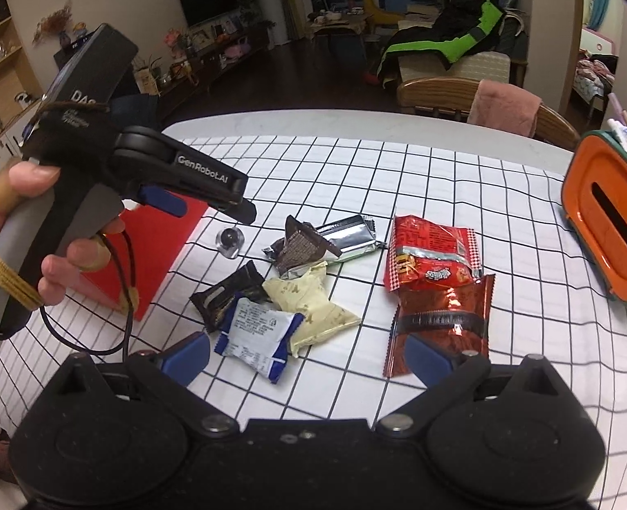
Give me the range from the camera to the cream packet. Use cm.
25.3 centimetres
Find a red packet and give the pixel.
(x=432, y=251)
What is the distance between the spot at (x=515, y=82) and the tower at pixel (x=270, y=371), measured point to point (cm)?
I don't see any tower in this image.
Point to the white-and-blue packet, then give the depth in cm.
(x=258, y=337), 25.5 centimetres
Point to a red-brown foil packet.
(x=442, y=313)
